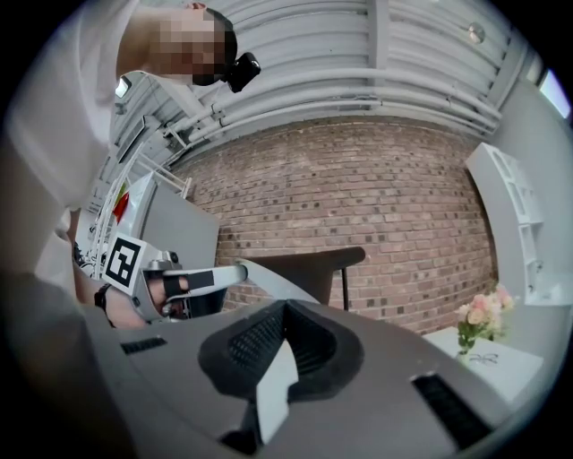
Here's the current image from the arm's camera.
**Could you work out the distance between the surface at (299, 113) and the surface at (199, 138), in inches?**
Roughly 45 inches in a straight line.

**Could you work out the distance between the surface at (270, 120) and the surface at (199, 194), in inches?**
Roughly 42 inches in a straight line.

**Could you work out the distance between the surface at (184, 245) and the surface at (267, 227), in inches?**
Roughly 20 inches in a straight line.

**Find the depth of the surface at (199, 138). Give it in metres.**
Roughly 1.21 metres from the viewpoint.

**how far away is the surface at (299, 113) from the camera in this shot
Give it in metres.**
Depth: 1.14 metres.

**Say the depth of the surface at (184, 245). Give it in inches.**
Depth: 24 inches.

